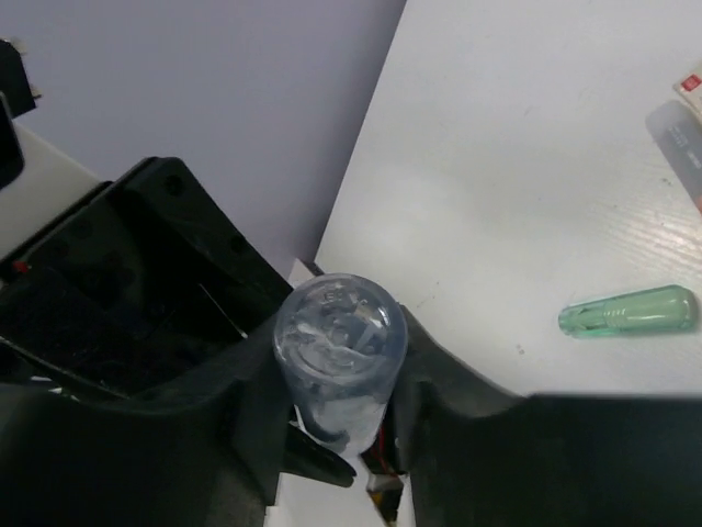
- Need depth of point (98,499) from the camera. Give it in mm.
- Approx. 43 millimeters.
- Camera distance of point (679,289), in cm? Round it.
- Approx. 26 centimeters.
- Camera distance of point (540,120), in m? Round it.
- Approx. 0.37 meters.
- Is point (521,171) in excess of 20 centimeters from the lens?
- Yes.
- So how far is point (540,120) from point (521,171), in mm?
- Approx. 47 millimeters.
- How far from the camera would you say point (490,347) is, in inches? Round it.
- Approx. 15 inches.
